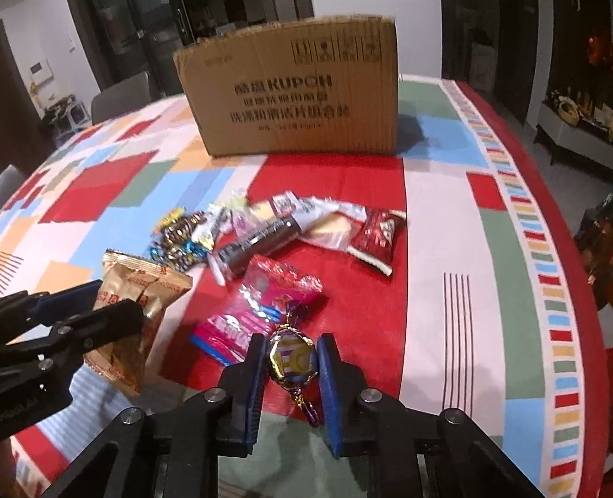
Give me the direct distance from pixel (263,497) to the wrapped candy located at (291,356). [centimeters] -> roughly 9.3 cm
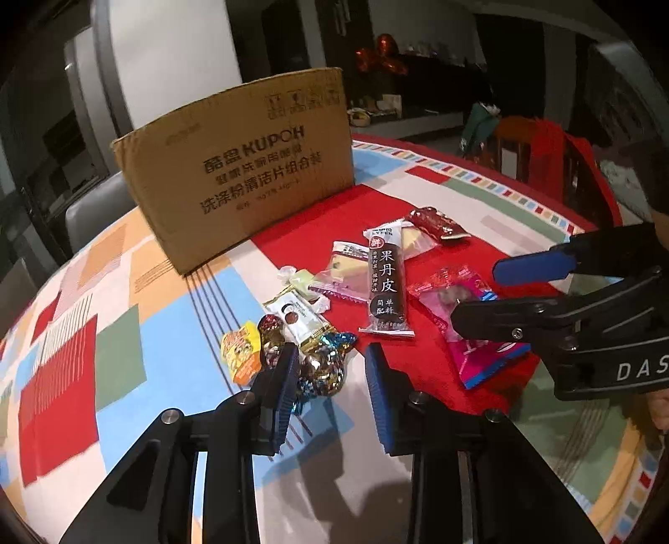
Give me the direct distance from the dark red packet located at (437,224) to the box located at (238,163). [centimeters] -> roughly 18.4 cm
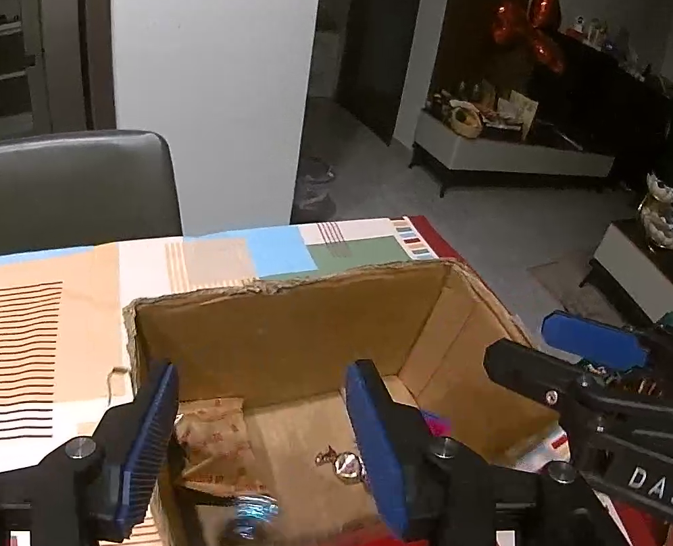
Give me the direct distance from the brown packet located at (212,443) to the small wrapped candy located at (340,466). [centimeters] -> roughly 10.4 cm
